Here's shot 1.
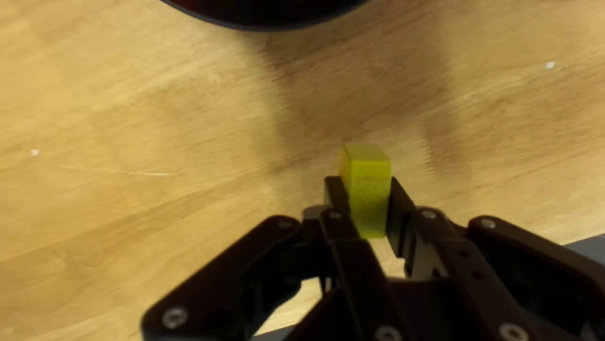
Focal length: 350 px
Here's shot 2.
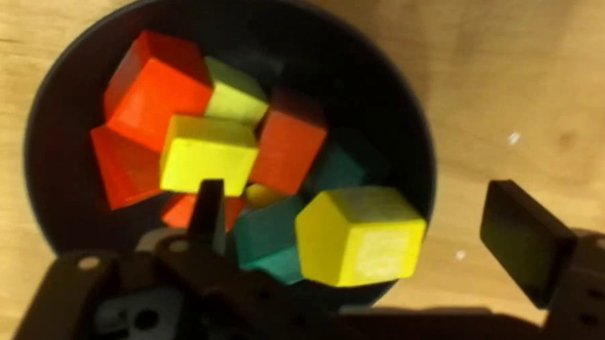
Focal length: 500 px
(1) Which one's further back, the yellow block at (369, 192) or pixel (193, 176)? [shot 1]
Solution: Seen from the camera, of the yellow block at (369, 192) and pixel (193, 176) the further one is pixel (193, 176).
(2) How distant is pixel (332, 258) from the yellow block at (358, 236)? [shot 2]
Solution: The segment joining the yellow block at (358, 236) and pixel (332, 258) has a length of 15 mm.
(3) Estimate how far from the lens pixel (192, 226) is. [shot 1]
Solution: From the lens, pixel (192, 226) is about 266 mm away.
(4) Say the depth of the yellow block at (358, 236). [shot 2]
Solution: The camera is separated from the yellow block at (358, 236) by 190 mm.
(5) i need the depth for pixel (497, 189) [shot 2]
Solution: The camera's distance to pixel (497, 189) comes out to 156 mm.
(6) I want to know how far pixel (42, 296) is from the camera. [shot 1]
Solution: Along the camera's viewing axis, pixel (42, 296) is 291 mm out.
